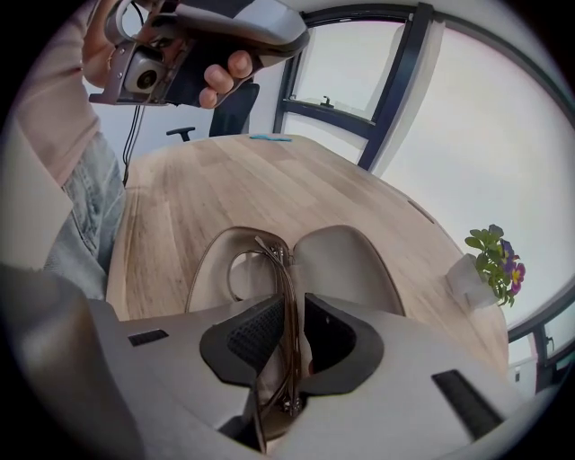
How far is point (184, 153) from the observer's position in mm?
300

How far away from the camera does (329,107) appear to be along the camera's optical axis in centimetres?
74.0

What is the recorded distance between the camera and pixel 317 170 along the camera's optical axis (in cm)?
35.4

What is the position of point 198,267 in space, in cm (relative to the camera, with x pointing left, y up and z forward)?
(9.6, -4.0, 12.0)

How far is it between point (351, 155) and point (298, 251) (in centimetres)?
90.0

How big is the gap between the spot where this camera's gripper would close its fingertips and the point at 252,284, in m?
0.040

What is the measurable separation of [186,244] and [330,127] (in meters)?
1.064

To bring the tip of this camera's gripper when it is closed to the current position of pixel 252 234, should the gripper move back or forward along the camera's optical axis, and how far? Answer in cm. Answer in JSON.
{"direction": "forward", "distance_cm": 3.9}

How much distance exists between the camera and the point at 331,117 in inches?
29.02

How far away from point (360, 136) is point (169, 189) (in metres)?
0.926

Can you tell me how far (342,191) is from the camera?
299 mm

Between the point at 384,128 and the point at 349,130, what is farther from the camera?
the point at 349,130

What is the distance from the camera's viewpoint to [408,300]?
0.143 m

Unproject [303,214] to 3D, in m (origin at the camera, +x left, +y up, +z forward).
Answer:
(-0.018, 0.023, 0.215)

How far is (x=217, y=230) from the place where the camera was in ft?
0.528

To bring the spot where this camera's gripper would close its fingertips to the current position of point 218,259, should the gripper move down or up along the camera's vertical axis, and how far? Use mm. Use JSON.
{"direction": "up", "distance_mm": 21}

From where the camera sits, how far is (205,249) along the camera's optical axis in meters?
0.140

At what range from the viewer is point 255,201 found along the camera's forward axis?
21.2 cm

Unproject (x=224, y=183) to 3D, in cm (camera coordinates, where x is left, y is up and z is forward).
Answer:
(12.6, 8.3, 23.0)

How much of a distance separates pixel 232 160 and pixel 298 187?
18.7 cm

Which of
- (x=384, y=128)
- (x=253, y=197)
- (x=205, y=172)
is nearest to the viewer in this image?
(x=253, y=197)

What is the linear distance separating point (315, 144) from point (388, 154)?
1.537ft

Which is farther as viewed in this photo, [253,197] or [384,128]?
[384,128]

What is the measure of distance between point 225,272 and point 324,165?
0.397 meters

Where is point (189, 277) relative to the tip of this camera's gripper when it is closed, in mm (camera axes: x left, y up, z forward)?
(99, 3, 9)

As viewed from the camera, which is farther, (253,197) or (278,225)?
(253,197)

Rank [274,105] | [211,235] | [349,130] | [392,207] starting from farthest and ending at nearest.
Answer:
[274,105]
[349,130]
[392,207]
[211,235]
